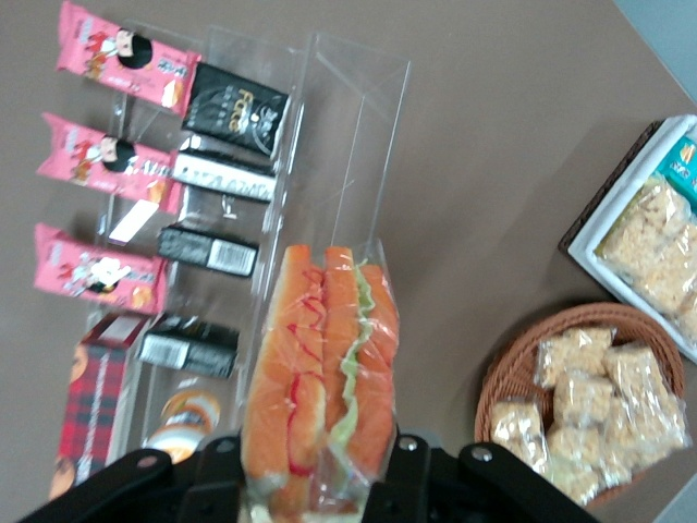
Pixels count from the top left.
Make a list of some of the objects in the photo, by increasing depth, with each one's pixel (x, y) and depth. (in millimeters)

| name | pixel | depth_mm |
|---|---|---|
| black small box | [208, 170] | 306 |
| black small box | [179, 242] | 311 |
| black small box | [194, 345] | 331 |
| pink snack packet | [110, 55] | 346 |
| red plaid box | [99, 360] | 349 |
| pink snack packet | [80, 155] | 356 |
| pink snack packet | [65, 266] | 372 |
| clear acrylic display rack | [330, 163] | 465 |
| brown wicker basket | [511, 374] | 496 |

